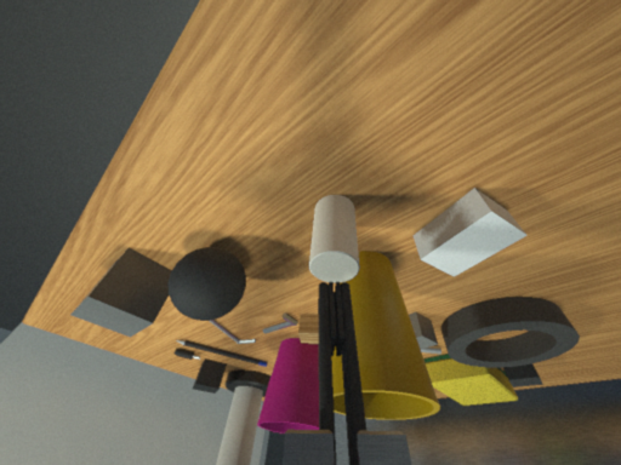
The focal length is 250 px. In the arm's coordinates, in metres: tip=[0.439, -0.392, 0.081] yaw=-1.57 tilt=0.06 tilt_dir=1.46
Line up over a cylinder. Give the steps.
Cylinder: pixel (334, 240)
Spot straight below the gripper: (333, 269)
Gap right in the picture ≈ 0.000 m
Gap up in the picture ≈ 0.014 m
Picture right, in the arm's axes = (cos(yaw), sin(yaw)) = (cos(-1.57), sin(-1.57)) = (0.001, -1.000)
Picture up, in the arm's axes = (-sin(yaw), cos(yaw)) = (1.000, 0.001)
Move = gap right · picture right + gap up · picture up = 0.000 · (0.001, -1.000) + 0.014 · (1.000, 0.001) = (0.014, 0.000) m
New position = tip + move = (0.439, -0.392) + (0.014, 0.000) = (0.453, -0.392) m
Length of the move = √(0.014² + 0.000²) = 0.014 m
Lined up before moving (within 0.02 m)? 0.014 < 0.02, so yes
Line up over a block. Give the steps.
Block: pixel (467, 234)
Spot straight below the gripper: (333, 269)
Gap right in the picture ≈ 0.080 m
Gap up in the picture ≈ 0.005 m
Picture right, in the arm's axes = (cos(yaw), sin(yaw)) = (cos(-1.57), sin(-1.57)) = (0.001, -1.000)
Picture up, in the arm's axes = (-sin(yaw), cos(yaw)) = (1.000, 0.001)
Move = gap right · picture right + gap up · picture up = 0.080 · (0.001, -1.000) + 0.005 · (1.000, 0.001) = (0.005, -0.080) m
New position = tip + move = (0.439, -0.392) + (0.005, -0.080) = (0.444, -0.472) m
Length of the move = √(0.005² + (-0.080)²) = 0.080 m
Lined up before moving (within 0.02 m)? 0.080 ≥ 0.02, so no
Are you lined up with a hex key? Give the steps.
Hex key: pixel (281, 323)
Spot straight below the gripper: (333, 269)
Gap right in the picture ≈ -0.051 m
Gap up in the picture ≈ -0.169 m
Picture right, in the arm's axes = (cos(yaw), sin(yaw)) = (cos(-1.57), sin(-1.57)) = (0.001, -1.000)
Picture up, in the arm's axes = (-sin(yaw), cos(yaw)) = (1.000, 0.001)
Move = gap right · picture right + gap up · picture up = -0.051 · (0.001, -1.000) + (-0.169) · (1.000, 0.001) = (-0.169, 0.051) m
New position = tip + move = (0.439, -0.392) + (-0.169, 0.051) = (0.270, -0.341) m
Length of the move = √((-0.169)² + 0.051²) = 0.177 m
Lined up (within 0.02 m)? 0.177 ≥ 0.02, so no
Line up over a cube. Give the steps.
Cube: pixel (423, 329)
Spot straight below the gripper: (333, 269)
Gap right in the picture ≈ 0.097 m
Gap up in the picture ≈ -0.131 m
Picture right, in the arm's axes = (cos(yaw), sin(yaw)) = (cos(-1.57), sin(-1.57)) = (0.001, -1.000)
Picture up, in the arm's axes = (-sin(yaw), cos(yaw)) = (1.000, 0.001)
Move = gap right · picture right + gap up · picture up = 0.097 · (0.001, -1.000) + (-0.131) · (1.000, 0.001) = (-0.131, -0.097) m
New position = tip + move = (0.439, -0.392) + (-0.131, -0.097) = (0.308, -0.489) m
Length of the move = √((-0.131)² + (-0.097)²) = 0.163 m
Lined up before moving (within 0.02 m)? 0.163 ≥ 0.02, so no
